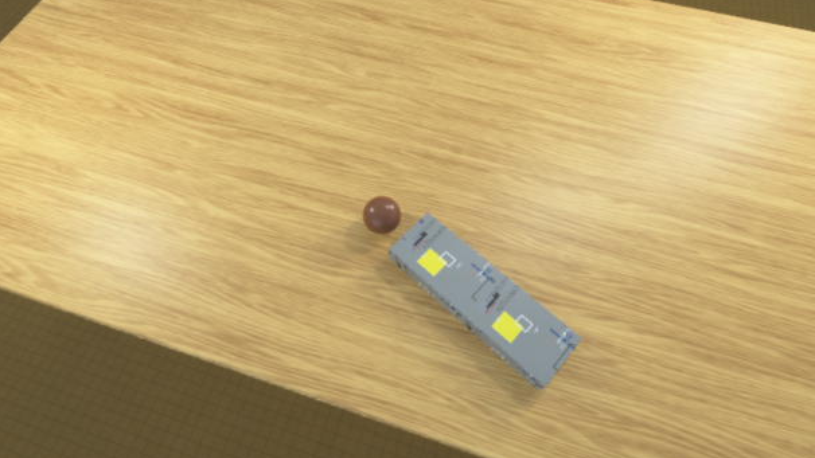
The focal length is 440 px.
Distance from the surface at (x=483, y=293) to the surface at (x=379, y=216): 5.2 in
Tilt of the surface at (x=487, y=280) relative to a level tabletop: 0 deg
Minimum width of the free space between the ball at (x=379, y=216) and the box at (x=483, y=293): 0.5 in
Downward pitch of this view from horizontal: 63 deg
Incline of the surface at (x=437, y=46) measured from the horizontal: 0 deg
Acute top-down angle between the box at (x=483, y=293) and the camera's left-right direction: 43 deg
